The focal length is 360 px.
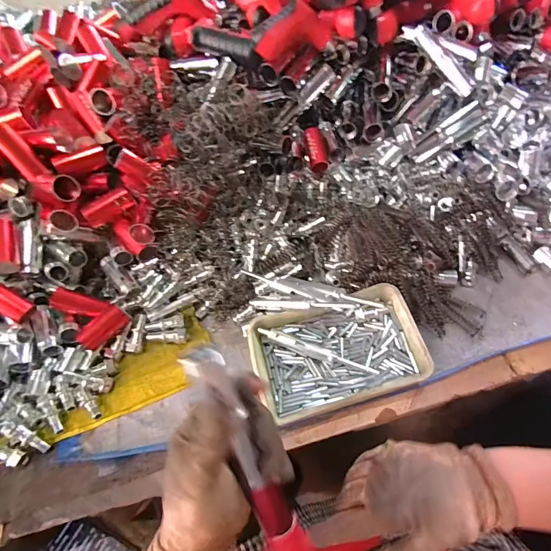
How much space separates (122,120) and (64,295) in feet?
0.812

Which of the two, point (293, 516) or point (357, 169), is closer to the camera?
point (293, 516)

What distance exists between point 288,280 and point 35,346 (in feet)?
1.074

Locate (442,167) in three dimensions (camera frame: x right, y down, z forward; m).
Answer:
(0.254, -0.157, 0.532)

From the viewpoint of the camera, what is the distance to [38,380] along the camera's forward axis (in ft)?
1.580

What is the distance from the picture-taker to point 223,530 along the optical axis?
0.244 metres

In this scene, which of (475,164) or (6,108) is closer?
(475,164)

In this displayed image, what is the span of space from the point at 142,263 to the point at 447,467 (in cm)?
45.8

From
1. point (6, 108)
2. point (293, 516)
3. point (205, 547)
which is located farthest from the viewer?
point (6, 108)

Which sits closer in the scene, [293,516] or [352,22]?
[293,516]

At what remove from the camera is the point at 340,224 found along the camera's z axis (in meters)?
0.508

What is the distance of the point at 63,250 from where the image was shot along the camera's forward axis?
0.525 meters

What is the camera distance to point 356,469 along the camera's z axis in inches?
11.65

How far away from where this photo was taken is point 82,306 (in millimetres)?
508

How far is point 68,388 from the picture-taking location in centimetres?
47.2

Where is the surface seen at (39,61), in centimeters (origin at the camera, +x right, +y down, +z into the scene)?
(-31.8, -28.8, 59.0)

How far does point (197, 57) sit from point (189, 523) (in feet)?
2.222

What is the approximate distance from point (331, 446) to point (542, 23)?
877mm

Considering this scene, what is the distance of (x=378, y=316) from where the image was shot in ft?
1.513

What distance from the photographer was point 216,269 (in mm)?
533

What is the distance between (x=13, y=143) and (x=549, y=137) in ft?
2.344

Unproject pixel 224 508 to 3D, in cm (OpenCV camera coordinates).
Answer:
(-3.5, 16.5, 24.1)

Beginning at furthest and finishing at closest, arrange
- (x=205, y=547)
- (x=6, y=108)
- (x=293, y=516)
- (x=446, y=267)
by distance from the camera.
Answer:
1. (x=6, y=108)
2. (x=446, y=267)
3. (x=293, y=516)
4. (x=205, y=547)
